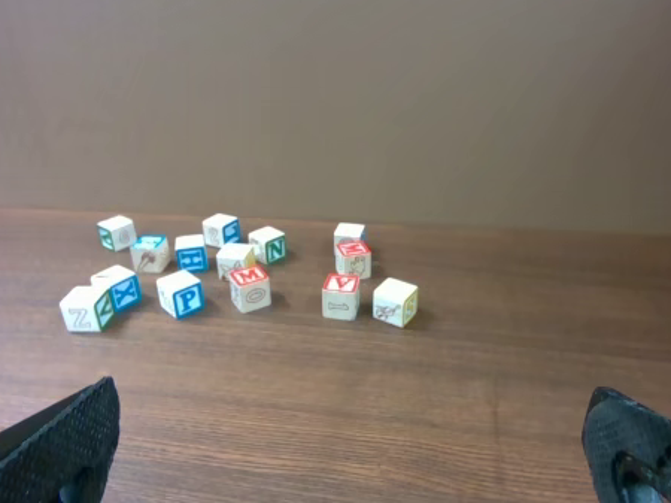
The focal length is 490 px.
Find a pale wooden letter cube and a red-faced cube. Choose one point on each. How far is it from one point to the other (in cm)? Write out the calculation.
Pale wooden letter cube: at (342, 285), depth ≈ 43.7 cm
Red-faced cube: at (248, 279), depth ≈ 44.6 cm
Gap in the image plane ≈ 8.7 cm
Depth gap = 44.6 − 43.7 = 0.9 cm
Straight-line distance = √(gap in the image plane² + depth gap²) = √(8.7² + 0.9²) = 8.7 cm
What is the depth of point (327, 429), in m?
0.328
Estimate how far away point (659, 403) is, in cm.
34.6
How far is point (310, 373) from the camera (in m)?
0.377
